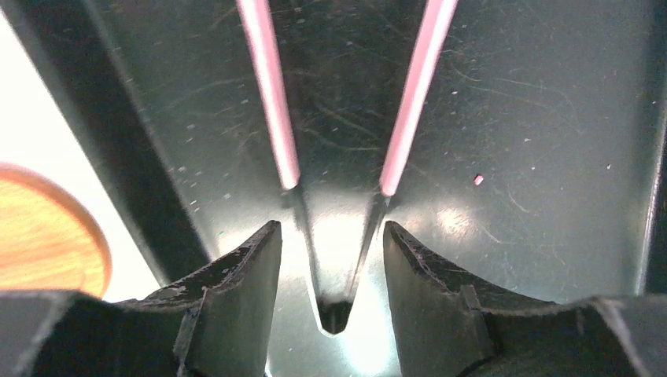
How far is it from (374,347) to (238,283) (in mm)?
141

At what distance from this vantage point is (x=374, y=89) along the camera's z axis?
13.7cm

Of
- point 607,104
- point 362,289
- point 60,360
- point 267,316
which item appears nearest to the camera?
point 60,360

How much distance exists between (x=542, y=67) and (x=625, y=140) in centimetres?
5.1

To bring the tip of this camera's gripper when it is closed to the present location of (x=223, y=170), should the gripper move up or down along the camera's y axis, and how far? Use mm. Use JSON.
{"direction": "up", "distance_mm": 25}

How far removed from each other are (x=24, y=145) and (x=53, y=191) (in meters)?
0.023

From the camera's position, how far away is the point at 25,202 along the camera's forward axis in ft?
0.514

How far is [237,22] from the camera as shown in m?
0.128

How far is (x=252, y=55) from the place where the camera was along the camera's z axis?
0.133 m

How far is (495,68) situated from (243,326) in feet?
0.420

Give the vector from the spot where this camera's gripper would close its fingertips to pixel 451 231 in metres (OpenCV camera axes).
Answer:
(0.057, 0.004, 0.013)

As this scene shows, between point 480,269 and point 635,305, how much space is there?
0.484 ft

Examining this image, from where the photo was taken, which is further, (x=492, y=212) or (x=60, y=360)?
(x=492, y=212)

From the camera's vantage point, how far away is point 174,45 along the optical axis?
0.132 meters

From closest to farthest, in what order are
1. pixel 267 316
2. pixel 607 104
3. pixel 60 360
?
1. pixel 60 360
2. pixel 267 316
3. pixel 607 104

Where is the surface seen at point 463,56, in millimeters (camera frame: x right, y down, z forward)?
(49, -51, 131)

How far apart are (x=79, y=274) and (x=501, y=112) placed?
0.217 meters

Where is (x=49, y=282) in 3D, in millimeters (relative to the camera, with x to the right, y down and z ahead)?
(-150, 49, 176)

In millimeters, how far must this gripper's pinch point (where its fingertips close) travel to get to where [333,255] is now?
27

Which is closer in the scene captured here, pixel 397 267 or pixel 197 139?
pixel 397 267

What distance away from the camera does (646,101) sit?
0.136 metres

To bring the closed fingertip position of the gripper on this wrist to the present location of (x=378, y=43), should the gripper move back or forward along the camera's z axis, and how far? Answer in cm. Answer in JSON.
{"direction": "back", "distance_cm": 2.0}

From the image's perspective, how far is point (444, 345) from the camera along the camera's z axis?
0.068m

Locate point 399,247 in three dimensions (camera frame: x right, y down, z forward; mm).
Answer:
(21, 20, 115)

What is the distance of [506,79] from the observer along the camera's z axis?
13.4 centimetres

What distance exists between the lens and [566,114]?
139mm
